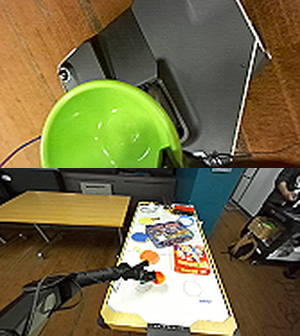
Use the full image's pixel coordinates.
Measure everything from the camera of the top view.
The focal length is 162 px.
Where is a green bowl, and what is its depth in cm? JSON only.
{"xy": [107, 127], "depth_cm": 15.8}
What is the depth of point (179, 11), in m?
0.393
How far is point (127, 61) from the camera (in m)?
0.523
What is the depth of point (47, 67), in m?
1.072
